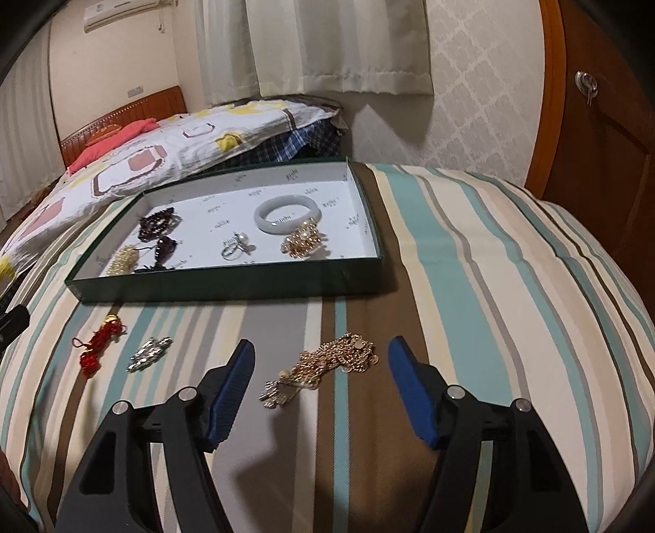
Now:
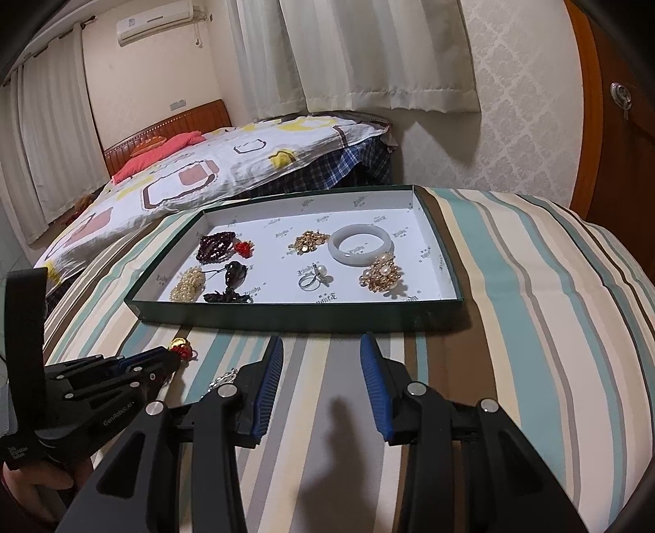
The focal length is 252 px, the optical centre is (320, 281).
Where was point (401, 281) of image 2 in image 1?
[324, 247]
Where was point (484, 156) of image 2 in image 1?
[435, 138]
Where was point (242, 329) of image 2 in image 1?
[166, 300]
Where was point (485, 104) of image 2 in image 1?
[439, 87]
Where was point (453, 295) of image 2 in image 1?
[373, 256]
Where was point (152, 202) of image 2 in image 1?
[101, 189]
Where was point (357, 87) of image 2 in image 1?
[310, 70]
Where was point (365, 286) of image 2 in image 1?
[286, 253]
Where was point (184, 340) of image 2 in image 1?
[115, 317]
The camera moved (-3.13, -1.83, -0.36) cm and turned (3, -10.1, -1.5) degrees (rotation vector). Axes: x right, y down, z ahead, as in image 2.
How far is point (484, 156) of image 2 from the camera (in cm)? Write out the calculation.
In image 1: (435, 138)
Lens distortion: too large to triangulate
Estimated depth ≈ 59.5 cm
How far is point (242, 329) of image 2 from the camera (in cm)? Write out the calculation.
In image 1: (166, 300)
Lens distortion: too large to triangulate
Estimated depth ≈ 20.8 cm
